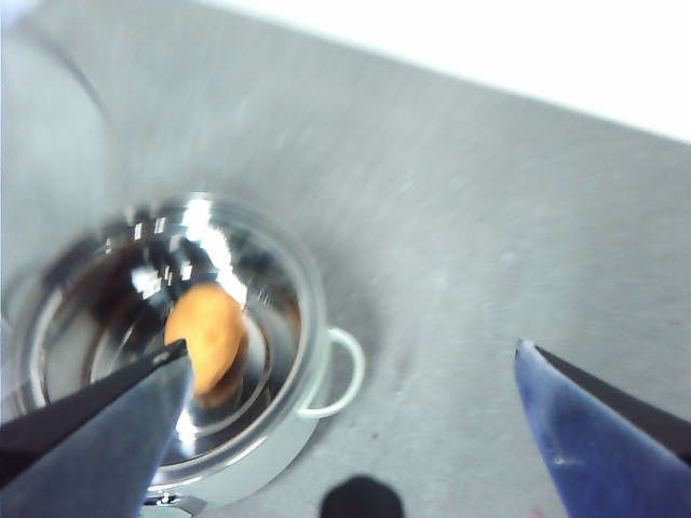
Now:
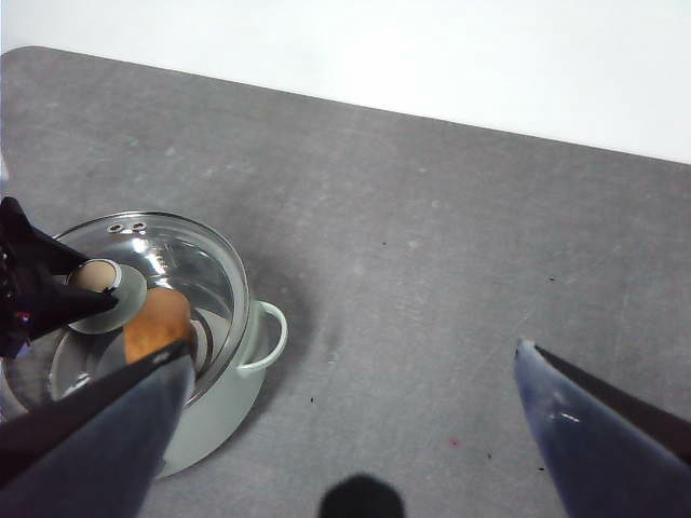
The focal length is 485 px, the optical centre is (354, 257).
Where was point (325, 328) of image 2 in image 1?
[396, 349]
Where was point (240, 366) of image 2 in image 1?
[302, 409]
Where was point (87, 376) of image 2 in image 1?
hidden
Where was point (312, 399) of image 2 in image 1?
[375, 436]
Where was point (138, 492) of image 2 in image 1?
on the gripper
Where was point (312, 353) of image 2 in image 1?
[379, 378]
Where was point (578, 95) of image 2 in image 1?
out of view
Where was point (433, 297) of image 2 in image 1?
[527, 327]
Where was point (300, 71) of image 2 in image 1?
[394, 28]
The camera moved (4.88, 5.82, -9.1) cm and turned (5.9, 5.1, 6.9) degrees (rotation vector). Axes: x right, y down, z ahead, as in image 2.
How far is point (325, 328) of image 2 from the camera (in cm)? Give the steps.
In image 1: (396, 349)
Lens distortion: small
Without the rotation = (396, 349) rotated by (-5.9, -5.1, -6.9) degrees = (367, 398)
Parallax in y = 398 - 328 = 70 px
Pixels from centre = 398 - 257 = 141 px
Depth = (focal length * move down - pixels from centre * move ahead) / parallax = (485 * 5.82 - 141 * (-9.1)) / 70 = (2822.7 - (-1283.1)) / 70 = 4105.8 / 70 = 58.7 cm
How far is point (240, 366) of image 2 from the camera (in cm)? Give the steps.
In image 1: (302, 409)
Lens distortion: small
Without the rotation = (302, 409) rotated by (-5.9, -5.1, -6.9) degrees = (278, 476)
Parallax in y = 476 - 366 = 110 px
Pixels from centre = 476 - 257 = 219 px
Depth = (focal length * move down - pixels from centre * move ahead) / parallax = (485 * 5.82 - 219 * (-9.1)) / 110 = (2822.7 - (-1992.9)) / 110 = 4815.6 / 110 = 43.8 cm
